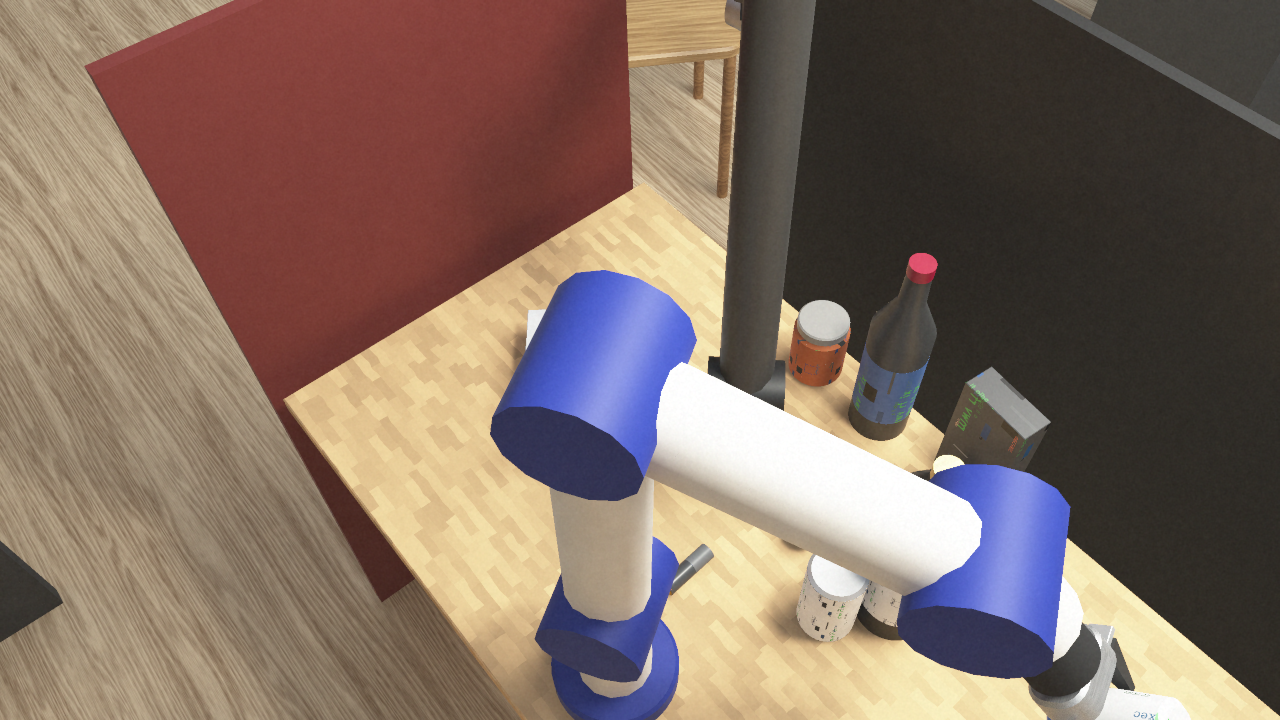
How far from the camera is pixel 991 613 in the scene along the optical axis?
27.24 inches

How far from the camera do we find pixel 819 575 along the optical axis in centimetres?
110.4

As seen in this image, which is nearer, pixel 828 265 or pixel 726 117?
pixel 828 265

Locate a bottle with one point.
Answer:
[895,356]

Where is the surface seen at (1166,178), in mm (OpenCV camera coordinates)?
(630, -217, 1250)

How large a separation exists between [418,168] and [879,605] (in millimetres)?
783

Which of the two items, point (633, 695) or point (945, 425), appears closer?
point (633, 695)

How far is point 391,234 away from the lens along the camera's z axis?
1398mm

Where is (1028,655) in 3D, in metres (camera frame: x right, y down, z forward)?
(0.268, 0.204, 0.720)

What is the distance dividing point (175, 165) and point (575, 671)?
0.694 meters

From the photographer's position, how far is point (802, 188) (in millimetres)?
1852

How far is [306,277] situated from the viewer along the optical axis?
1.347 meters

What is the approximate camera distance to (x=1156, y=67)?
1187 mm

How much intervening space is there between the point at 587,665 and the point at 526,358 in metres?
0.431

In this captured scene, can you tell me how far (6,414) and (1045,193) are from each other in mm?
2153

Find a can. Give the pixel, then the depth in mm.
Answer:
(829,600), 1094 mm

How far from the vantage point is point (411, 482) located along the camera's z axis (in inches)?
51.99

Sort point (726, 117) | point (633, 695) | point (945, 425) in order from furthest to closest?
point (726, 117) → point (945, 425) → point (633, 695)

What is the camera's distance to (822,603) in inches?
43.60
